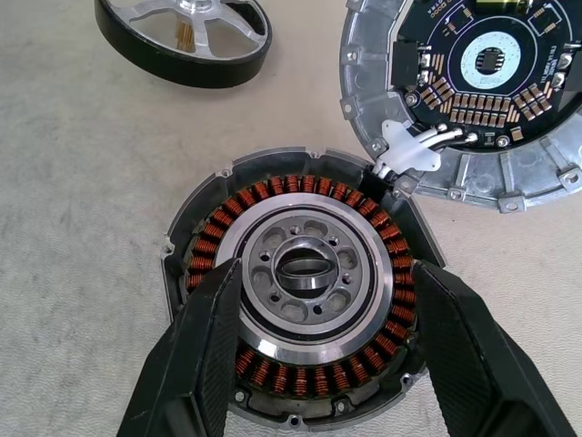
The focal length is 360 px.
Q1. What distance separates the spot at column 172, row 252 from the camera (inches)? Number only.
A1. 4.4

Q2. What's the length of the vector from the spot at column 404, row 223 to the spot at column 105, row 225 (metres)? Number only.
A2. 0.114

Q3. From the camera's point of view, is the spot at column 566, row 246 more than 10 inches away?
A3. No.

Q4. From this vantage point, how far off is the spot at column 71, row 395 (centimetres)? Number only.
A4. 10.9

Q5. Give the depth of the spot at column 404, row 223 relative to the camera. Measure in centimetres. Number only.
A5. 12.9

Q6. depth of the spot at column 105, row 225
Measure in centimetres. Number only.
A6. 14.0

